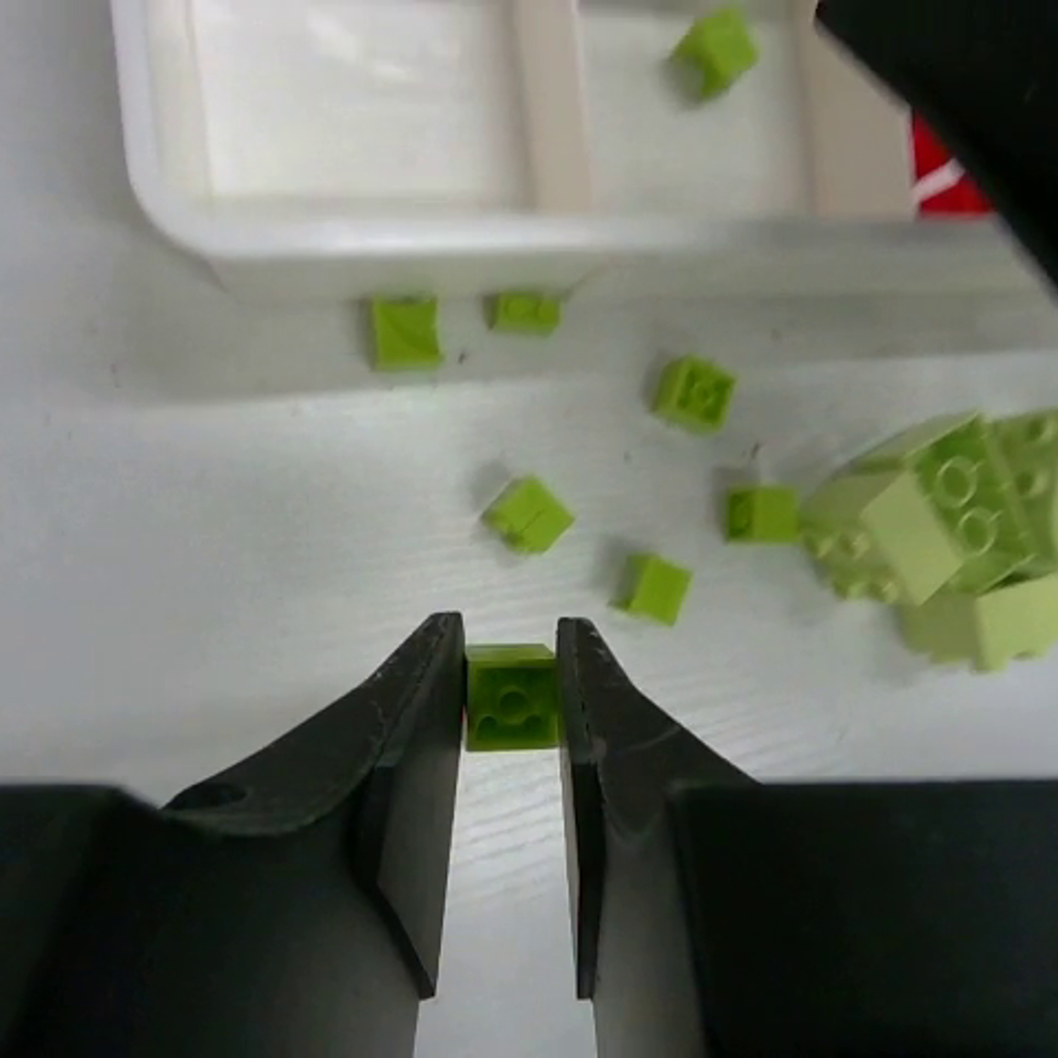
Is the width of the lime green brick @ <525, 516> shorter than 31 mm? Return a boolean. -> true
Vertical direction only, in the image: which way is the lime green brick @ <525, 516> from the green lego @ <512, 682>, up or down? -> up
